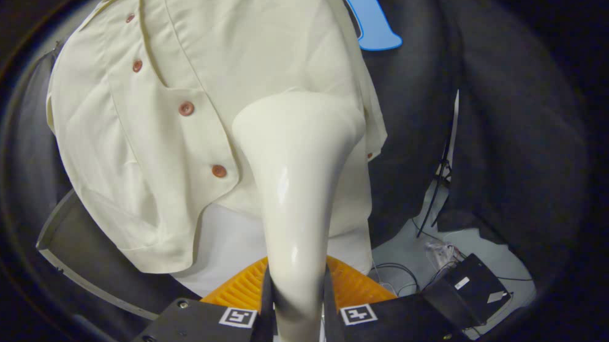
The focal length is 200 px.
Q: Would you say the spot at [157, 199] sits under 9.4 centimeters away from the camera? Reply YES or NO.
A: NO.
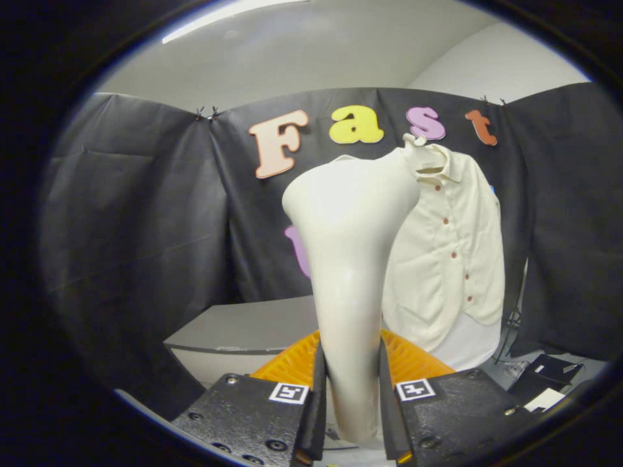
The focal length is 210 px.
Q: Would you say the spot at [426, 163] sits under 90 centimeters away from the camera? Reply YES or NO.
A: YES.
